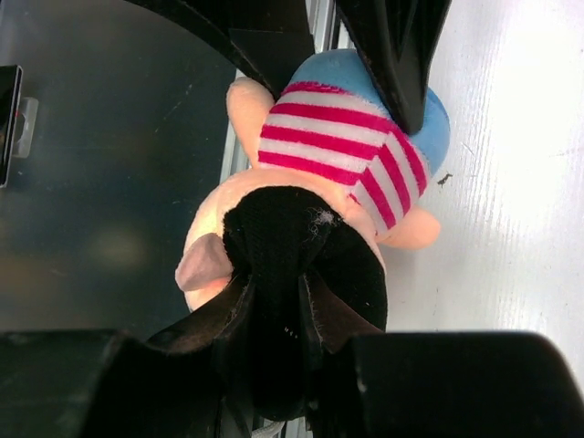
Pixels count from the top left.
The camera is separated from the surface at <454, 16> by 29 cm.
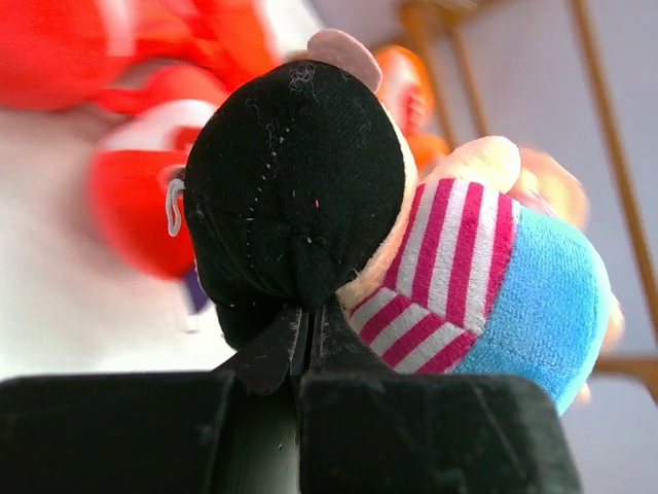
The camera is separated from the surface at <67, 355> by 26 cm.
